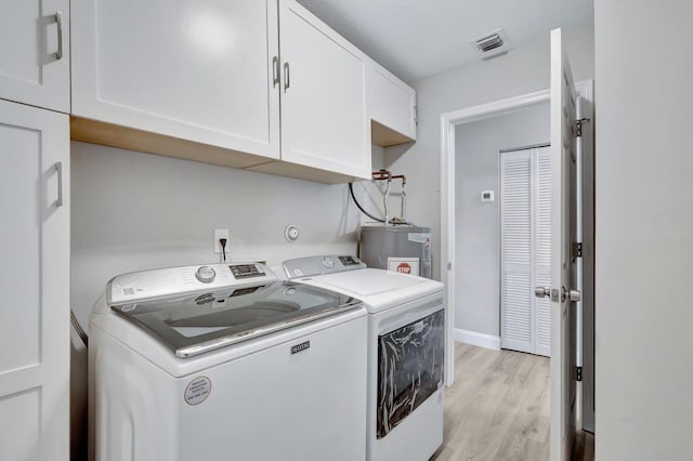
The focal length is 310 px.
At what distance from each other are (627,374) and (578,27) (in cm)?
230

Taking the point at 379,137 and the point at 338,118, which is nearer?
the point at 338,118

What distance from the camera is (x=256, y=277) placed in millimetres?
1537

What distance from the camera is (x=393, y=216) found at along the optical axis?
2756 millimetres

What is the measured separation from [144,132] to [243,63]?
52 centimetres

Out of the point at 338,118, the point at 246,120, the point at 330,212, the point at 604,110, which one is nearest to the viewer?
the point at 604,110

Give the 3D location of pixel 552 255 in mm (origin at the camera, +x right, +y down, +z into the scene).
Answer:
(864, 107, 1293)

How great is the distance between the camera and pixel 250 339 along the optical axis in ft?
2.83

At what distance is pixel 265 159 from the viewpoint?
1492mm

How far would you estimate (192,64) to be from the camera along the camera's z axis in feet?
3.89

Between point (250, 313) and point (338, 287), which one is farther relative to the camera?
point (338, 287)

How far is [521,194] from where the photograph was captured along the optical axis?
311cm

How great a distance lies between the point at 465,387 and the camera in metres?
2.46

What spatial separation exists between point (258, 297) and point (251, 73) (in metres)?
0.98

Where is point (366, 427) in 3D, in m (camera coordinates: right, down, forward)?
(0.08, 0.81, 1.26)

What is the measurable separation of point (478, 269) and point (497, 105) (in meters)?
1.78

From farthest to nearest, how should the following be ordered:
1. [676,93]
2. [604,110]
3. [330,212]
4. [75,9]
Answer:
[330,212] > [75,9] > [604,110] > [676,93]

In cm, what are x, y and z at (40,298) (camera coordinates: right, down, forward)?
(-85, 19, 85)

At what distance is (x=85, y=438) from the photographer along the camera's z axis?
1.21 meters

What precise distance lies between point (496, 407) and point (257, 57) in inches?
103

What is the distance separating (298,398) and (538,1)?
2.33 meters

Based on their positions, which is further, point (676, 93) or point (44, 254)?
point (44, 254)

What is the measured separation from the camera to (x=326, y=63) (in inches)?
67.4
